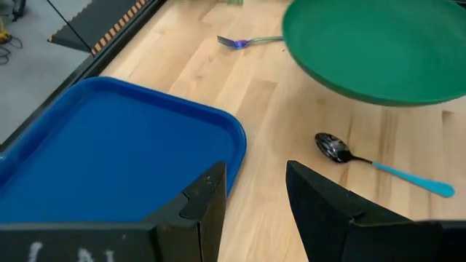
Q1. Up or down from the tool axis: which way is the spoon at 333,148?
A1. down

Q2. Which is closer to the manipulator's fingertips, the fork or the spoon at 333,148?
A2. the spoon

